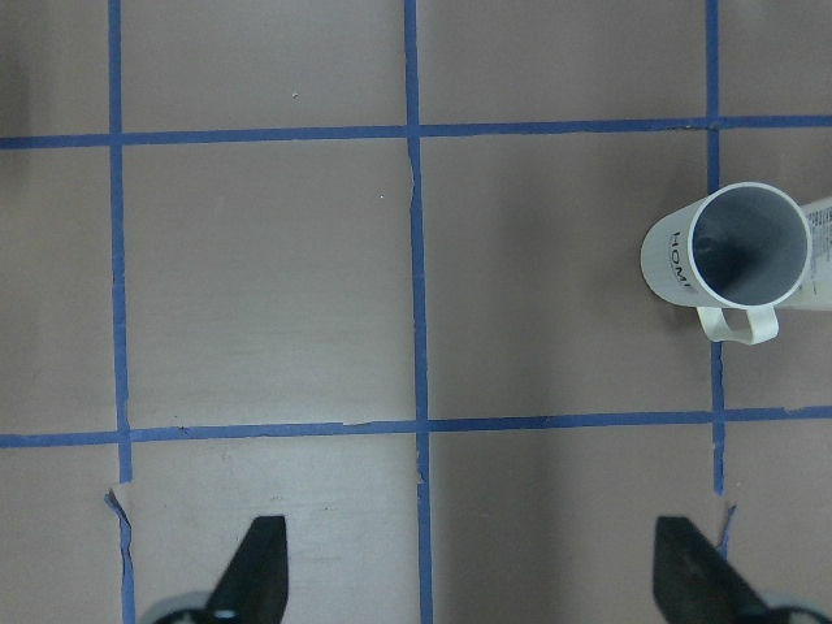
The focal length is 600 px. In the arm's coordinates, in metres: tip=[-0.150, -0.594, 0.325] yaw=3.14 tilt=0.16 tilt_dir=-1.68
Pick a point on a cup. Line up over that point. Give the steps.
Cup: at (735, 250)
Going straight down, the gripper lands at: (432, 404)
Error right in the image ≈ 0.238 m
Error up in the image ≈ 0.116 m
Image right, in the arm's axes = (cos(yaw), sin(yaw)) = (cos(3.14), sin(3.14)) = (-1.000, 0.002)
Image up, in the arm's axes = (-sin(yaw), cos(yaw)) = (-0.002, -1.000)
Move = error right × image right + error up × image up = 0.238 × (-1.000, 0.002) + 0.116 × (-0.002, -1.000) = (-0.238, -0.116) m
Goal = tip + move = (-0.150, -0.594) + (-0.238, -0.116) = (-0.388, -0.710) m
Length of the move = √((-0.238)² + (-0.116)²) = 0.265 m
Lined up to begin with (within 0.02 m)? 0.265 ≥ 0.02, so no
